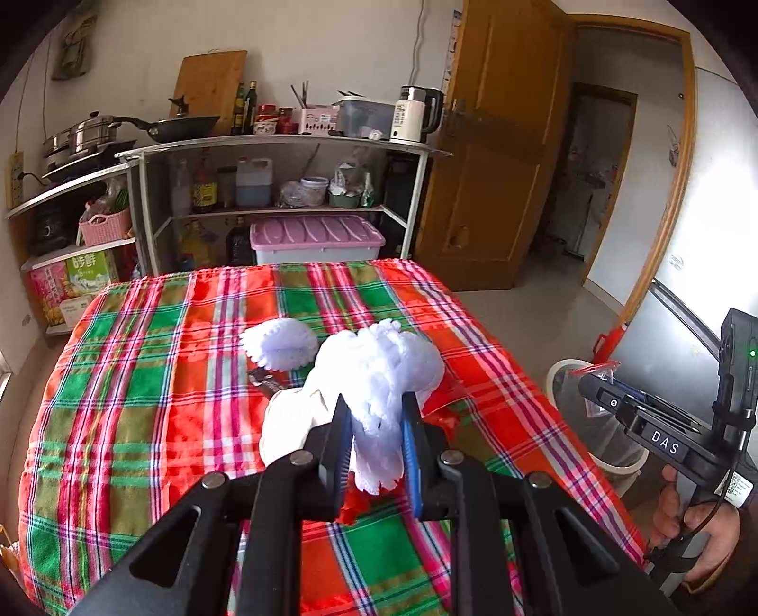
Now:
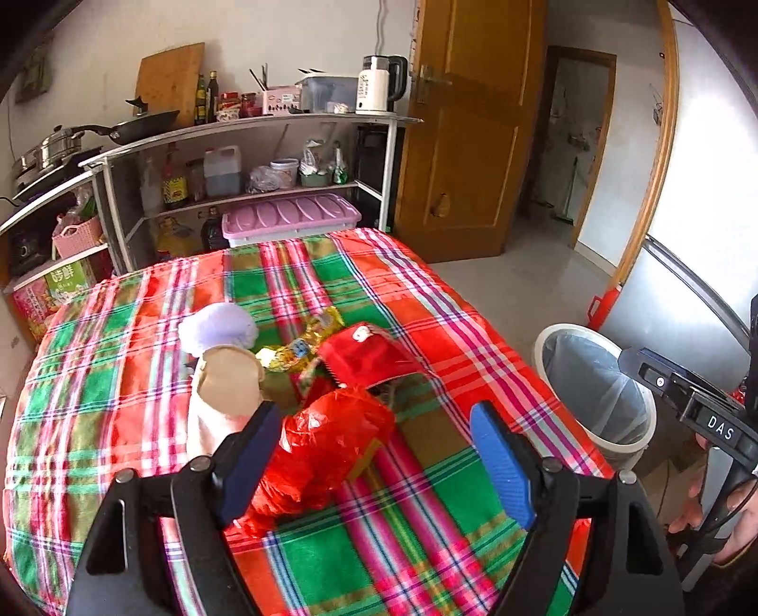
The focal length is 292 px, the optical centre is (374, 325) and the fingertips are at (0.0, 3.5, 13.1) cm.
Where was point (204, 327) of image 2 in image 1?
[269, 338]
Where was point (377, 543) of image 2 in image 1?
[426, 531]
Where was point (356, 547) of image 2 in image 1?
[409, 534]
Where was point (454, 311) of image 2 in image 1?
[483, 343]
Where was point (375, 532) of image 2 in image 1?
[425, 522]
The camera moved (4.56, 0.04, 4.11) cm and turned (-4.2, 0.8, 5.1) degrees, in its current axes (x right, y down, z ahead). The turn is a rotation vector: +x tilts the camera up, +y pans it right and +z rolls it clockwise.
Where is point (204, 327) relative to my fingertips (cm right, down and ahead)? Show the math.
Match in image 1: (269, 338)
Lens distortion: too large to triangulate
Depth by eye ≈ 21.1 cm
Right of the camera ≈ -14.0 cm
Down from the camera ≈ 0.1 cm
Offset = (right, down, depth) - fingertips = (-14.0, 0.1, 21.1) - (0.0, 3.5, 13.1) = (-14.0, -3.4, 8.0) cm
Between the fingers? no
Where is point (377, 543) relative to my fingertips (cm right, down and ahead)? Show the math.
Match in image 1: (426, 531)
Lens distortion: too large to triangulate
Depth by eye ≈ 14.1 cm
Right of the camera ≈ 0.2 cm
Down from the camera ≈ 13.2 cm
Offset = (right, down, depth) - fingertips = (0.2, 13.2, 14.1) - (0.0, 3.5, 13.1) = (0.2, 9.7, 1.0) cm
Between the fingers? no
